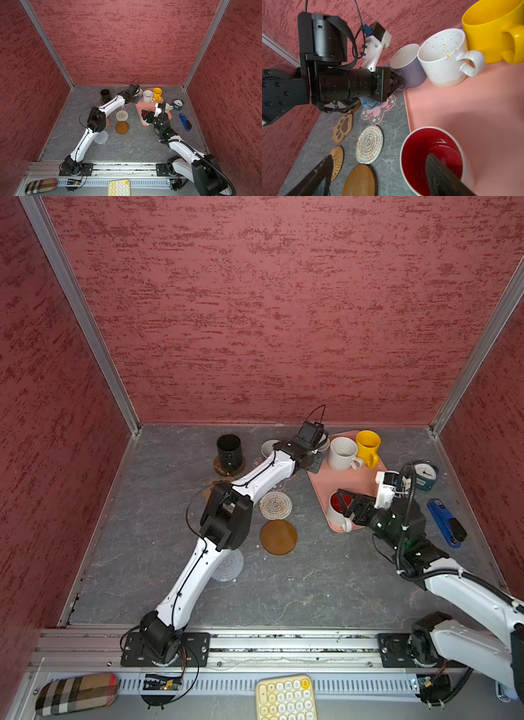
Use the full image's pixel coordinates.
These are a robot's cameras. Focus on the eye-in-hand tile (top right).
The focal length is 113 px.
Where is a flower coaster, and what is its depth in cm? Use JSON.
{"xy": [379, 107], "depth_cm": 40.0}
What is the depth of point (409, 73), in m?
0.296
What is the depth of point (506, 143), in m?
0.169
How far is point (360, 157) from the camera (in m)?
0.326
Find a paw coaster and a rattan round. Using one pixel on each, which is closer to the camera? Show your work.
Paw coaster: at (342, 128), depth ≈ 46.8 cm
Rattan round: at (337, 161), depth ≈ 38.2 cm
Depths: 38.2 < 46.8
Closer: rattan round
